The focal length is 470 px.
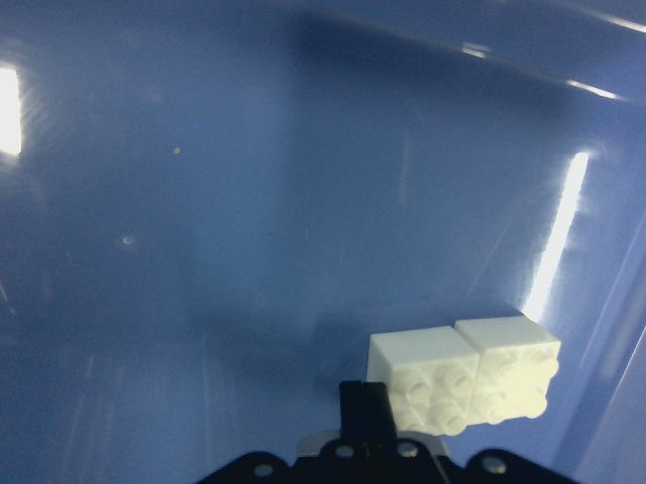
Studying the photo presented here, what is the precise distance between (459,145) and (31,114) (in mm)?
120

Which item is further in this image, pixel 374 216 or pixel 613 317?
pixel 613 317

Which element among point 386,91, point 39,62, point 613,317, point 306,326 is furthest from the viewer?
point 613,317

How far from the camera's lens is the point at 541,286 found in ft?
0.60

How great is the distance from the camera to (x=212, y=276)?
0.469 ft

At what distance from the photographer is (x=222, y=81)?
0.407 ft

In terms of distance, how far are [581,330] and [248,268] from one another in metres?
0.14

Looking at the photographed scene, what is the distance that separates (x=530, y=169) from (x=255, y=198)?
9.4 cm

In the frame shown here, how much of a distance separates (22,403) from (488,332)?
6.02 inches

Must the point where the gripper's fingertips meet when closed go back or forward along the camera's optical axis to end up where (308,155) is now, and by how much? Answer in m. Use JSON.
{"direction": "back", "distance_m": 0.023}

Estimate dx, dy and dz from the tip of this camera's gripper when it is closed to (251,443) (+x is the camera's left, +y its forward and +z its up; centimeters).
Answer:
(3.9, 1.0, -1.5)

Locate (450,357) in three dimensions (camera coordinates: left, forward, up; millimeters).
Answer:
(-41, 155, -38)

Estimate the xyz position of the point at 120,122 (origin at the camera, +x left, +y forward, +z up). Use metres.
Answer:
(0.053, 0.121, 0.031)

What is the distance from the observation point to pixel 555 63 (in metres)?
0.14

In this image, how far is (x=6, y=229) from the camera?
122 mm

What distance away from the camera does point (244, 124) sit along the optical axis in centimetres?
13.0

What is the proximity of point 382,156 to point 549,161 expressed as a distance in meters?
0.06

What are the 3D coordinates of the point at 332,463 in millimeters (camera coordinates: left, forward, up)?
(-2, 109, -51)

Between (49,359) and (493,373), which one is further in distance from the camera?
(493,373)

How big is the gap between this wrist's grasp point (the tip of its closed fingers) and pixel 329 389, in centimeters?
1.6

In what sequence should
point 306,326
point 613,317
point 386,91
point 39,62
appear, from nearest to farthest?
point 39,62 < point 386,91 < point 306,326 < point 613,317

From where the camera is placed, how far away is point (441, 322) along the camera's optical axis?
0.17 m

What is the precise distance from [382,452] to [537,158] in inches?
4.29

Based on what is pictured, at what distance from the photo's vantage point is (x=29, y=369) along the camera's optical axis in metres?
0.14

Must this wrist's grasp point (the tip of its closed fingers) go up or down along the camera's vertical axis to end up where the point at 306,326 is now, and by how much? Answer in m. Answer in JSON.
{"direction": "up", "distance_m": 0.030}

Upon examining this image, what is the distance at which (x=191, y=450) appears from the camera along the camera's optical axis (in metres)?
0.16

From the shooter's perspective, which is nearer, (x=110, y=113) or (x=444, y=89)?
(x=110, y=113)
